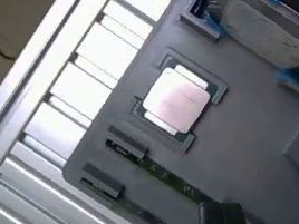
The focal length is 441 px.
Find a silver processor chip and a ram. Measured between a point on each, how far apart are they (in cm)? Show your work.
Silver processor chip: at (179, 99), depth ≈ 34.0 cm
Ram: at (148, 171), depth ≈ 33.8 cm
Difference across the image ≈ 6.0 cm
Depth difference = 34.0 - 33.8 = 0.2 cm
Total distance = sqrt(difference across the image^2 + depth difference^2) = sqrt(6.0^2 + 0.2^2) = 6.0 cm
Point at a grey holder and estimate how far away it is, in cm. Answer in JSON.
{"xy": [262, 120], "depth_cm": 35.3}
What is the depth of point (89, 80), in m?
0.36
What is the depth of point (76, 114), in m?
0.37
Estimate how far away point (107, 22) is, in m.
0.36
